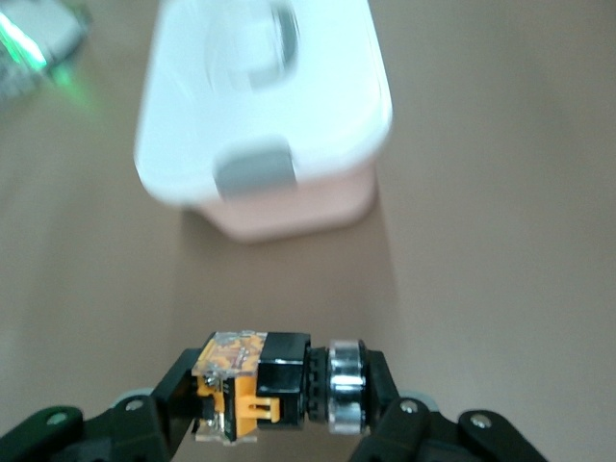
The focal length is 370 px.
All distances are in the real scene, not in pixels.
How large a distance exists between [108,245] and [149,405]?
1.490 ft

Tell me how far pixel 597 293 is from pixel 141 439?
1.315 ft

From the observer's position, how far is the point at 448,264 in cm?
39.0

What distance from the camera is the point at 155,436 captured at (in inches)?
3.76

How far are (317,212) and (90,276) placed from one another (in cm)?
32.2

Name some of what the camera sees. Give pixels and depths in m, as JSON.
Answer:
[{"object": "white box", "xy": [260, 106], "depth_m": 0.322}, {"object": "orange switch", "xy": [279, 386], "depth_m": 0.128}]

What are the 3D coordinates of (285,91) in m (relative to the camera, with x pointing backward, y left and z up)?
(-0.322, 0.022, 0.122)

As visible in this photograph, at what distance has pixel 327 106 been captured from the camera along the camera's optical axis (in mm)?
305

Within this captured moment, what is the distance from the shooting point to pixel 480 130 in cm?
45.7

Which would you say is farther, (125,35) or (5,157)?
(125,35)

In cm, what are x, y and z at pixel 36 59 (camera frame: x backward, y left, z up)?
(-68.6, 50.9, 32.2)

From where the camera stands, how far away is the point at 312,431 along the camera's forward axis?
34.6 cm

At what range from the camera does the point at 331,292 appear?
405 millimetres

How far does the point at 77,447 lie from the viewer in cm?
10.1

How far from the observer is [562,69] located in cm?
47.2

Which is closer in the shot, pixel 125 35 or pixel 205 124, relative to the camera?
pixel 205 124

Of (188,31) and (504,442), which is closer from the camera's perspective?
(504,442)

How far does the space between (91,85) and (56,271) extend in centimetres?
38.7
